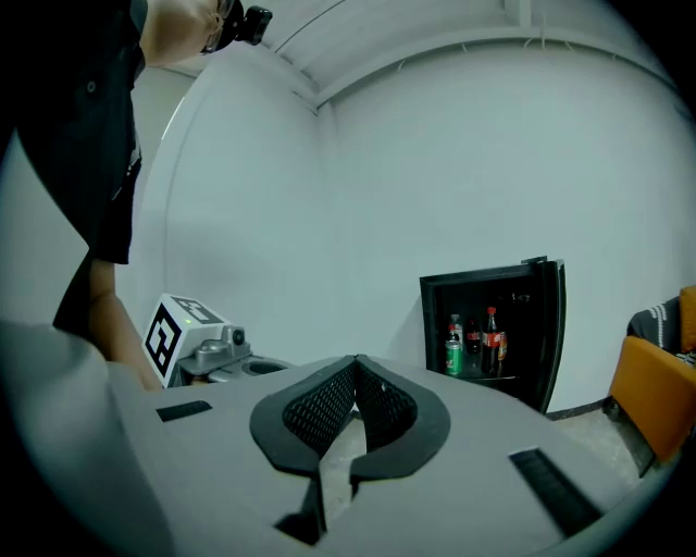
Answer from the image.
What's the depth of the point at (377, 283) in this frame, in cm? 98.0
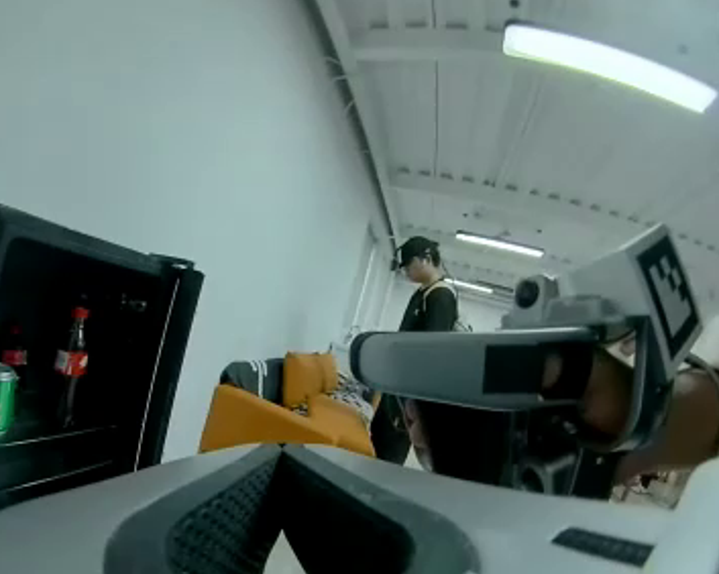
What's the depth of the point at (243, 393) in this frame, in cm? 139.5
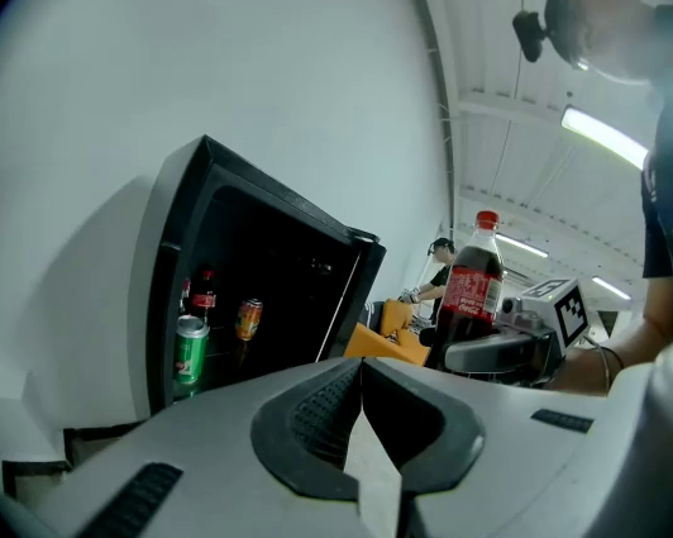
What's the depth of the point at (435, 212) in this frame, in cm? 247.7
